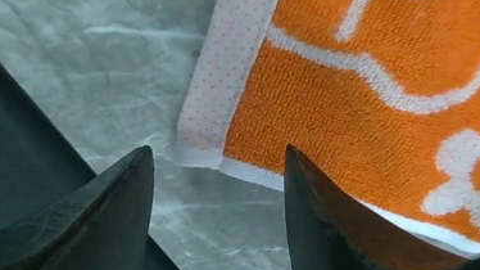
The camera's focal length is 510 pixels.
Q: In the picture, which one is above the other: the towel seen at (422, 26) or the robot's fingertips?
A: The towel seen at (422, 26).
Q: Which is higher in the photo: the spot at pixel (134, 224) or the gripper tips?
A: The gripper tips.
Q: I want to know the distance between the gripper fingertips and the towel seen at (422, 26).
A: 7.1 cm.
